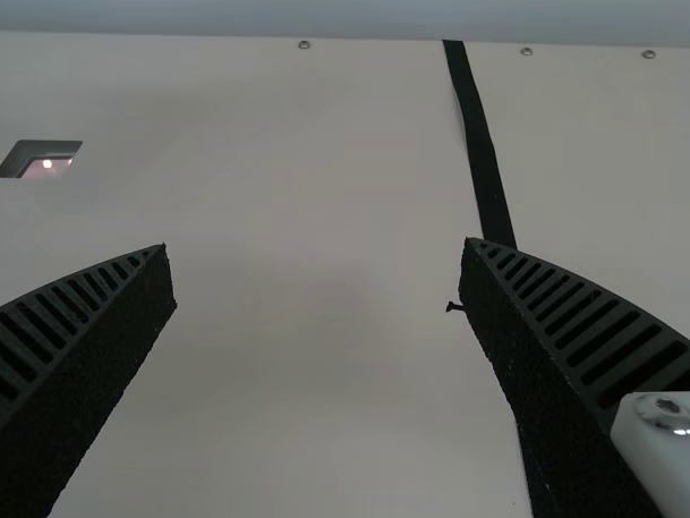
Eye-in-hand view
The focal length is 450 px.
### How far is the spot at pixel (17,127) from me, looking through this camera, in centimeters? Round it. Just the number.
42

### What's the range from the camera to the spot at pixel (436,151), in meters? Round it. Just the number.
0.41

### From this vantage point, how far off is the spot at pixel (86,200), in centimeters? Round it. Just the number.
37

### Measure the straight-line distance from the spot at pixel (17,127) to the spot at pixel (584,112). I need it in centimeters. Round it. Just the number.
56

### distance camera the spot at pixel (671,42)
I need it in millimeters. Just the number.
547

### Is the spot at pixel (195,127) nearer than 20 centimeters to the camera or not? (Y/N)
N

